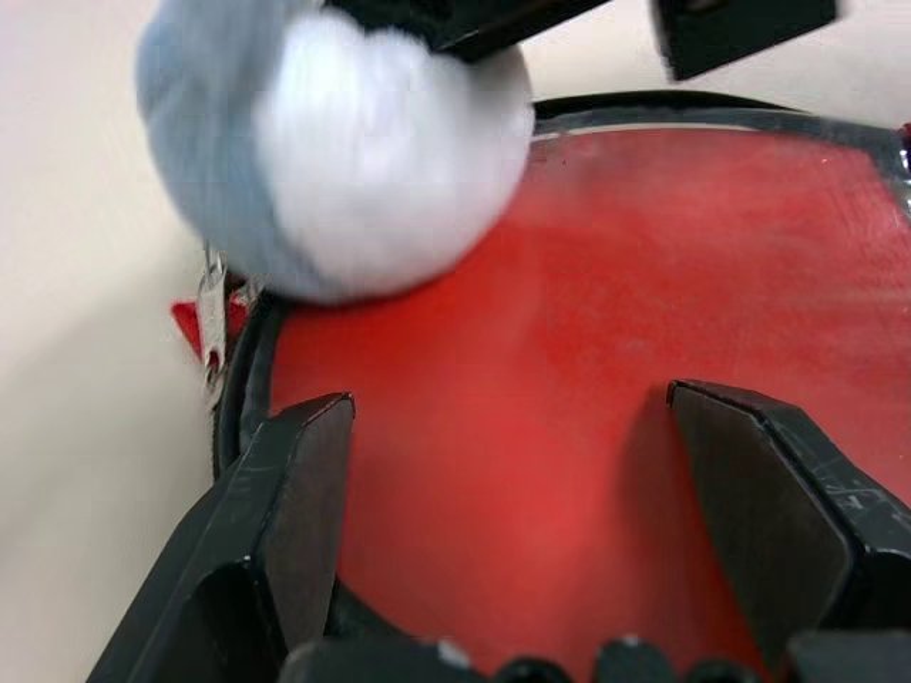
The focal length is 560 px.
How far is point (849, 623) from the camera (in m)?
0.061
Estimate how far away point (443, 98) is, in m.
0.114
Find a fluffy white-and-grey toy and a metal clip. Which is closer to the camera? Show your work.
Fluffy white-and-grey toy: pixel (343, 157), depth ≈ 10.4 cm
Metal clip: pixel (214, 295), depth ≈ 14.2 cm
Depths: 10.4 < 14.2
Answer: fluffy white-and-grey toy
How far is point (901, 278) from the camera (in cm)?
12.3
